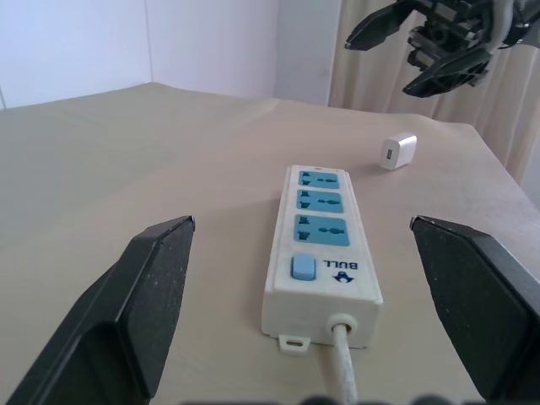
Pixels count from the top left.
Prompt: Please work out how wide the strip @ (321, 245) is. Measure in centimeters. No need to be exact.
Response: 5

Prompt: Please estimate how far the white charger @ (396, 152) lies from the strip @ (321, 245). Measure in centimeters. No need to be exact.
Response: 25

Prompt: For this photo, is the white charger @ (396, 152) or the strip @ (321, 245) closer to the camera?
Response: strip

